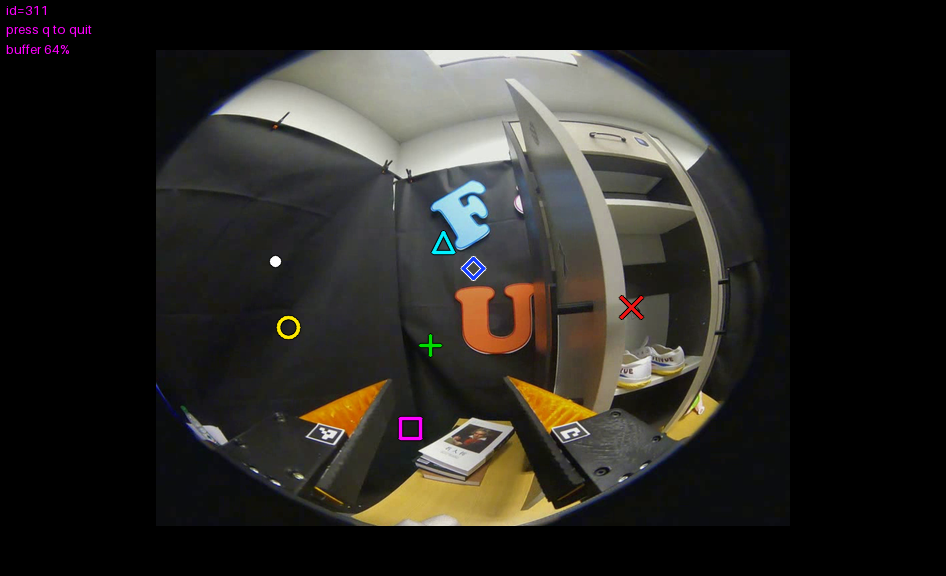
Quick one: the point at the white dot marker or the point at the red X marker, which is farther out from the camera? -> The point at the red X marker
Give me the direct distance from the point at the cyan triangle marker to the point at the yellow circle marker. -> About 71.2 cm
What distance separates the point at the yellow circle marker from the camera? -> About 40.2 cm
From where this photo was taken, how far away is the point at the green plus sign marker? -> About 86.1 cm
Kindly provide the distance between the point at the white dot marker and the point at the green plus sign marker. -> About 69.2 cm
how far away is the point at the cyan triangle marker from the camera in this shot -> About 90.6 cm
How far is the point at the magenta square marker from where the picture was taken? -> About 74.8 cm
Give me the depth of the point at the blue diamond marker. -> About 88.9 cm
